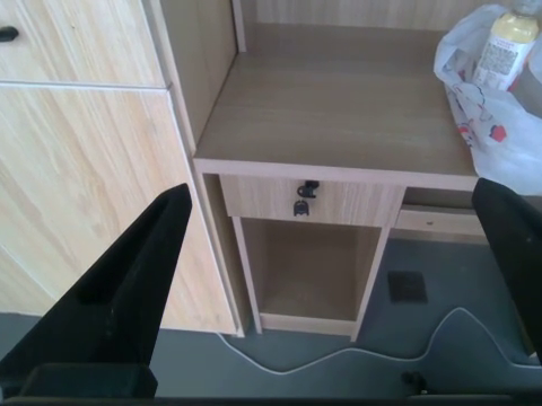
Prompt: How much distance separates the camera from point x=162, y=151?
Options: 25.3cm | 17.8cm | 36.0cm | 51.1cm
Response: 51.1cm

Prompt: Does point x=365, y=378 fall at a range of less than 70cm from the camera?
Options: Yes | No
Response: No

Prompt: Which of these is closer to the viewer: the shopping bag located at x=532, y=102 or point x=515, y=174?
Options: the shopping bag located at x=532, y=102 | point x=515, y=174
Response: point x=515, y=174

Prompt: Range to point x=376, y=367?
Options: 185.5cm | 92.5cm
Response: 92.5cm

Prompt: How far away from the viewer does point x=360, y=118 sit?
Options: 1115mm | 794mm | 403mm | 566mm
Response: 566mm

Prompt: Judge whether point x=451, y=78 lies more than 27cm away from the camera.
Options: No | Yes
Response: Yes

